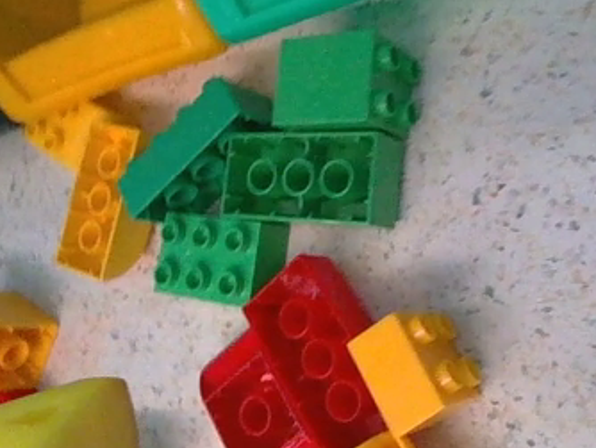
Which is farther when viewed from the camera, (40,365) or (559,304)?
(40,365)

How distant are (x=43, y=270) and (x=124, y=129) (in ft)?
0.315

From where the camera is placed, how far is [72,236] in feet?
1.035

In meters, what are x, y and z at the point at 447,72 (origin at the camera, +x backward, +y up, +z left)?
(-0.244, 0.054, -0.053)

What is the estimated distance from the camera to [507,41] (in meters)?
0.231

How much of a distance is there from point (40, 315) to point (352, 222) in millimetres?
182

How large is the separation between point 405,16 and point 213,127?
83 mm

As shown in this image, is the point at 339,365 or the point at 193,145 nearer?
the point at 339,365

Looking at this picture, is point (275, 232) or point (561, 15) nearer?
point (561, 15)

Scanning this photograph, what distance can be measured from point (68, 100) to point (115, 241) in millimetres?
67

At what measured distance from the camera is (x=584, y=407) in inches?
8.16

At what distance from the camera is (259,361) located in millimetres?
249

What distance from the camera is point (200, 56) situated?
272 millimetres

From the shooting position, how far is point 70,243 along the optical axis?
315 mm

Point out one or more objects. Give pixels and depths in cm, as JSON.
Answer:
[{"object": "loose green plastic lego bricks", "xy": [311, 177], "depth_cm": 25.7}]

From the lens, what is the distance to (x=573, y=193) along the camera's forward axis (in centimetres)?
21.4

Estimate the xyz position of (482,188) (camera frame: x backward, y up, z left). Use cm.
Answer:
(-23.2, 1.2, -6.3)

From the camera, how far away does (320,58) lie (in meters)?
0.237
